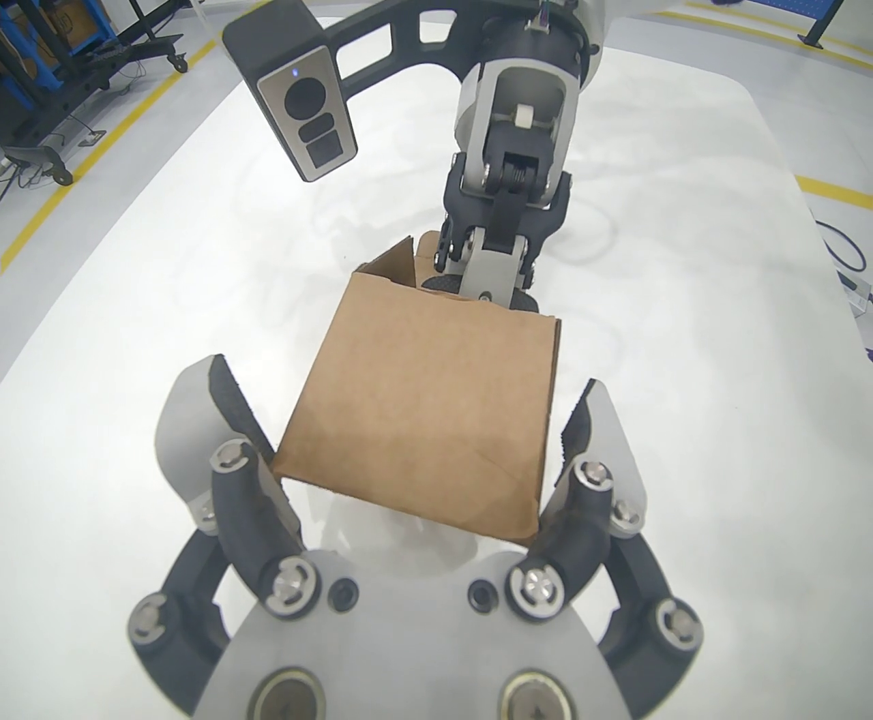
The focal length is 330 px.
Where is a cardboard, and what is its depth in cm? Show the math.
Position in the image: (423, 411)
Opposite edges: (321, 345), (549, 411)
Size in the image = sqrt((549 - 321)^2 + (411 - 345)^2) = 237 px
Real size: about 8.2 cm
Depth = focal length * real size / size in the image = 330 * 8.2 / 237 = 11.4 cm
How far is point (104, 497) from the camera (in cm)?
16.8
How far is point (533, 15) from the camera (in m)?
0.12
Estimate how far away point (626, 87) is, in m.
0.34
